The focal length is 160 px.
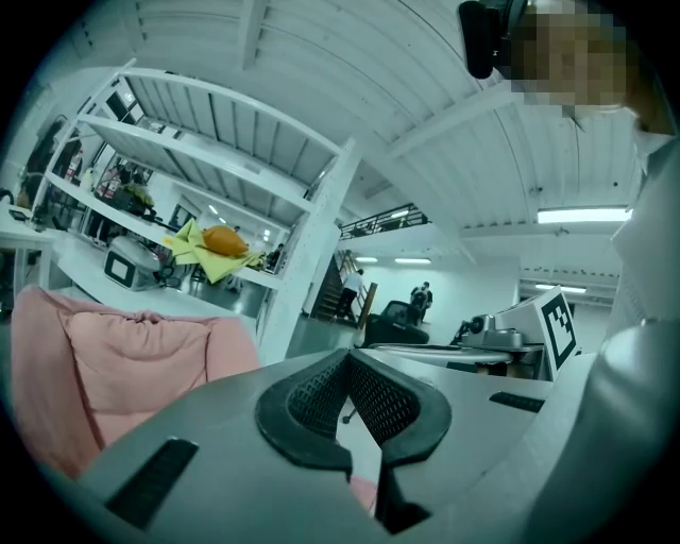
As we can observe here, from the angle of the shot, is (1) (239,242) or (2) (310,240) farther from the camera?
(2) (310,240)

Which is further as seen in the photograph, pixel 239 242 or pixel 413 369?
pixel 239 242

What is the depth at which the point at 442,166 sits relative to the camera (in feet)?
4.963

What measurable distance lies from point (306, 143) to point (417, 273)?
404.4cm

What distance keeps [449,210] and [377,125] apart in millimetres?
1675

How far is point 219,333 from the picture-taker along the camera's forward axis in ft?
1.305

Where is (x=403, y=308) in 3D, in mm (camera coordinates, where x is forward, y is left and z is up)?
(1172, -456, -293)

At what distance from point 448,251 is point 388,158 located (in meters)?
2.842

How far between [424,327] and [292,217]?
12.155 feet

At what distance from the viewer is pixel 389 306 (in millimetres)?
1263

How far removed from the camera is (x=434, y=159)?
1.486 meters

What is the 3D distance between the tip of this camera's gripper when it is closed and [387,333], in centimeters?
118.7

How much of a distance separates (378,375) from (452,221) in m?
2.965

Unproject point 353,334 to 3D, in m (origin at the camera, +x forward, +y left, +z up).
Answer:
(3.517, -0.216, -1.459)

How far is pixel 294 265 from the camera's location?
2.424 feet

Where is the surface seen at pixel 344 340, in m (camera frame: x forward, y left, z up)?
(3.161, -0.020, -1.454)

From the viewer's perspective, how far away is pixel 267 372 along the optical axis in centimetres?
6.8

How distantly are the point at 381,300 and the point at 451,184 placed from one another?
359.0cm

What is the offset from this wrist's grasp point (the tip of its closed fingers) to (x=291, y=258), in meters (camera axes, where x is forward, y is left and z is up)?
(0.623, 0.254, 0.110)

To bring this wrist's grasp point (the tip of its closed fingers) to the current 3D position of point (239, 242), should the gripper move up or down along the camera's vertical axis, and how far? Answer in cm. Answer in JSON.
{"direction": "up", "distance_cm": 17.1}

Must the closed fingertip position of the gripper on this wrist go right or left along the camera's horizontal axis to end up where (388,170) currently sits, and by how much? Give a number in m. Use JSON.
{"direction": "right", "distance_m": 0.515}

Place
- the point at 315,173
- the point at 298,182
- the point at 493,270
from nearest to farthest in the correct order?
the point at 315,173 < the point at 298,182 < the point at 493,270

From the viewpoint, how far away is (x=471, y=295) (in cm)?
286.5

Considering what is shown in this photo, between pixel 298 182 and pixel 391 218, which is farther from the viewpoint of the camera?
pixel 391 218

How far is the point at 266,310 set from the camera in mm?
1141

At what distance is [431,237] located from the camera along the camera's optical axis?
10.153 feet

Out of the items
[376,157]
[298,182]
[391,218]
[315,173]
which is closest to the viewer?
[315,173]
